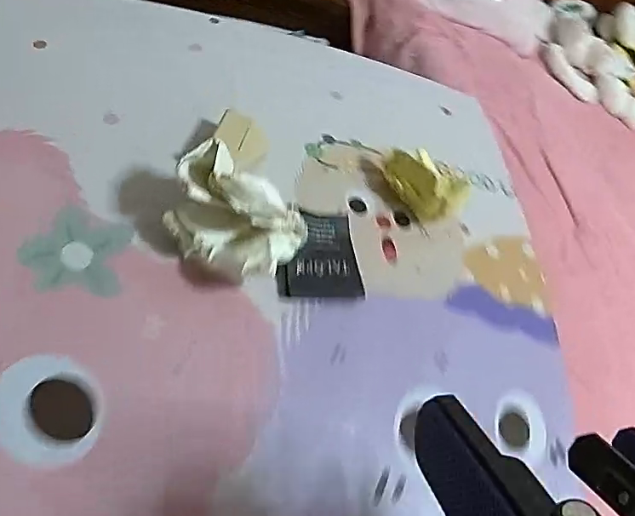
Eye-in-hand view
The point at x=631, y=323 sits 82.4 cm from the camera.
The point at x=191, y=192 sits 31.2 cm from the camera.
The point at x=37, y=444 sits 24.8 cm from the camera.
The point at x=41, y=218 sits 31.5 cm from the camera.
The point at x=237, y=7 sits 99.5 cm from the camera.
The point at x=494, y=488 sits 8.4 cm from the camera.
